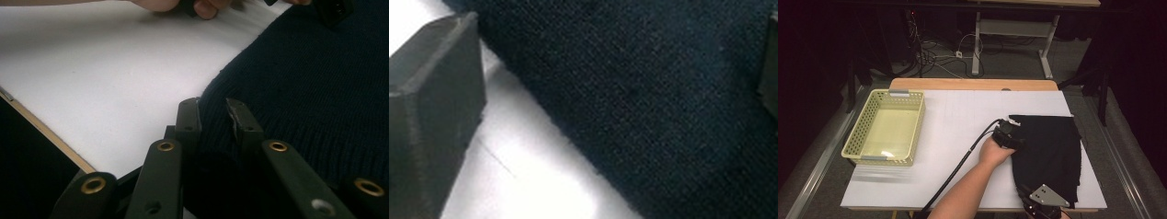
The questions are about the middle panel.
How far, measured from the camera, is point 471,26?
0.096 metres

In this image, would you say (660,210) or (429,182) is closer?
(429,182)

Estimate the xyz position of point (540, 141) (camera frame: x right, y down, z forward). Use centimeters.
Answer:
(-1.3, 0.9, 12.9)

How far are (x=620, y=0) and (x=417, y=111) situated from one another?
2.28 inches

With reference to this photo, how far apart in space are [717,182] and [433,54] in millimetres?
68

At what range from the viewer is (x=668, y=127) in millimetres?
103

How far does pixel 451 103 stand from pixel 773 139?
7.4cm

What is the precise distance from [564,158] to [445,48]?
0.057 m

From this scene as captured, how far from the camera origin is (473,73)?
97 mm

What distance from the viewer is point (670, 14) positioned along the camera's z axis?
0.356ft

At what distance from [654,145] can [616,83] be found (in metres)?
0.017

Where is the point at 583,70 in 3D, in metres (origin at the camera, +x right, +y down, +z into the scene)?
(0.000, -0.010, 0.106)

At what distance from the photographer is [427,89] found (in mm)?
76

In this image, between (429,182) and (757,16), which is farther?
(757,16)

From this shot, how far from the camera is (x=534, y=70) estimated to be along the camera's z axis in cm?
10.9

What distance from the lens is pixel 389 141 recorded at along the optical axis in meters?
0.073

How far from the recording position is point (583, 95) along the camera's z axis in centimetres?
10.6

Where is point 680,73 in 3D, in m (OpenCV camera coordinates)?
(0.024, -0.009, 0.104)

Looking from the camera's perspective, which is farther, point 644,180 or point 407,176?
point 644,180

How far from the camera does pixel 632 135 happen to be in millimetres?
105

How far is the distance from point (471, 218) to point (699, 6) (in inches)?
3.43
